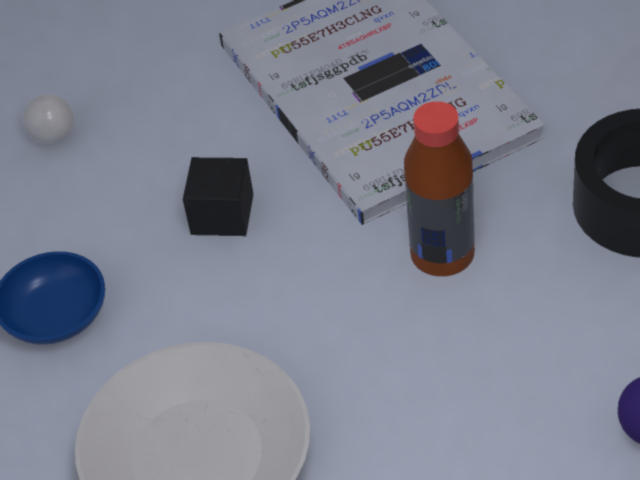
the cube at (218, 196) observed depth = 46.3 inches
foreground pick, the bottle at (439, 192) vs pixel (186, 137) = The bottle at (439, 192)
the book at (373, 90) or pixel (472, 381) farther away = The book at (373, 90)
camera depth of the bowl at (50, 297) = 46.3 inches
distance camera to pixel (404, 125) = 49.0 inches
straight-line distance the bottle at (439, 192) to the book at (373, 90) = 7.9 inches
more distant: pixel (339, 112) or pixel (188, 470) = Pixel (339, 112)
